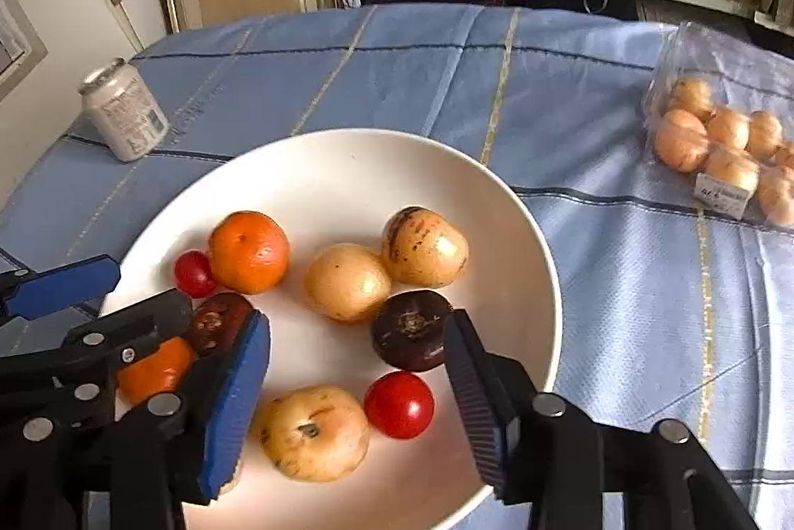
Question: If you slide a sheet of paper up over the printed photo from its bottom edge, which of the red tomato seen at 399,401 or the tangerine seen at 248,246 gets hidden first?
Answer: the red tomato

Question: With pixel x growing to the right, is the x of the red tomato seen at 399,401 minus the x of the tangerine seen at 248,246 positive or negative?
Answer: positive

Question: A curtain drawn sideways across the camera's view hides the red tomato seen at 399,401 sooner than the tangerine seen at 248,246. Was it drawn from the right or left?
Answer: right

